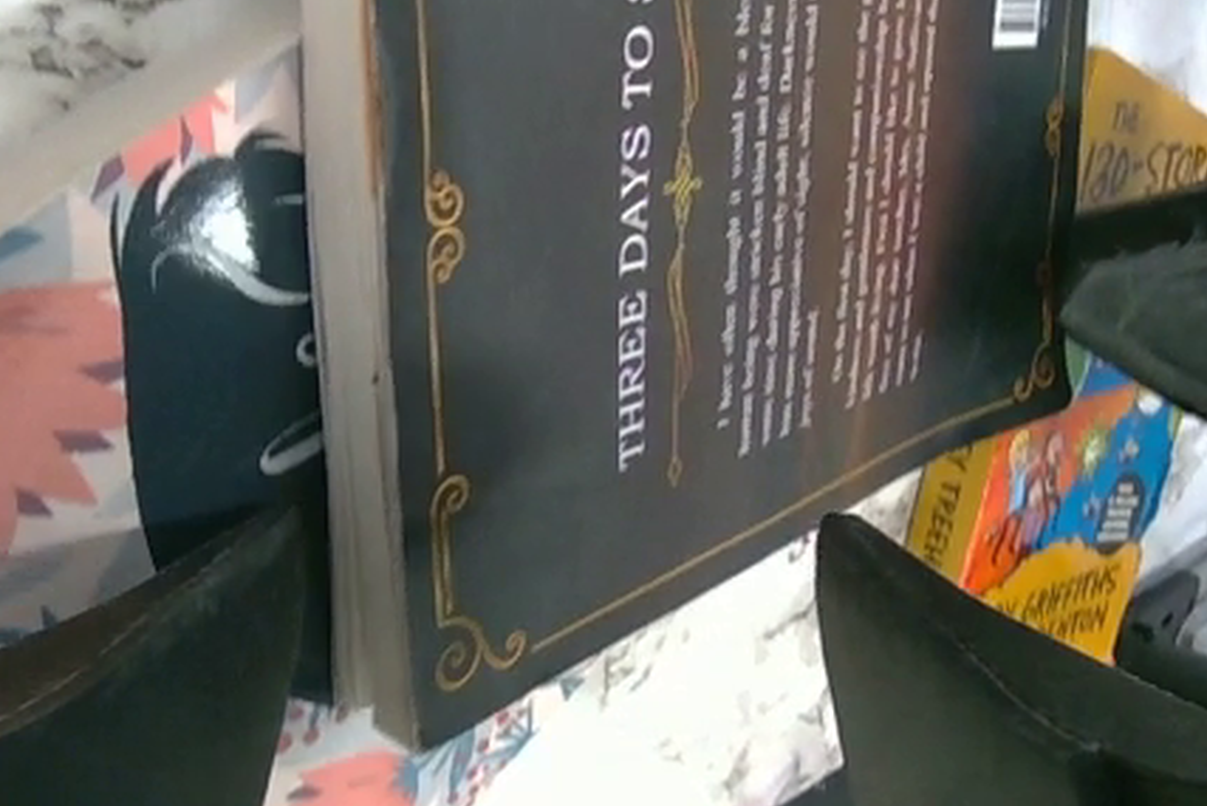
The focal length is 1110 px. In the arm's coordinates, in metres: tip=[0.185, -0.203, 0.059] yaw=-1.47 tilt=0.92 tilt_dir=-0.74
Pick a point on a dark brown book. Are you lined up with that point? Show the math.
Dark brown book: at (693, 9)
Spot straight below the gripper: (497, 511)
Error right in the picture ≈ 0.039 m
Error up in the picture ≈ 0.068 m
Picture right, in the arm's axes = (cos(yaw), sin(yaw)) = (cos(-1.47), sin(-1.47)) = (0.101, -0.995)
Picture up, in the arm's axes = (-sin(yaw), cos(yaw)) = (0.995, 0.101)
Move = error right × picture right + error up × picture up = 0.039 × (0.101, -0.995) + 0.068 × (0.995, 0.101) = (0.072, -0.032) m
New position = tip + move = (0.185, -0.203) + (0.072, -0.032) = (0.257, -0.235) m
Distance to move = √(0.072² + (-0.032)²) = 0.079 m
Lined up (within 0.02 m)? 0.079 ≥ 0.02, so no
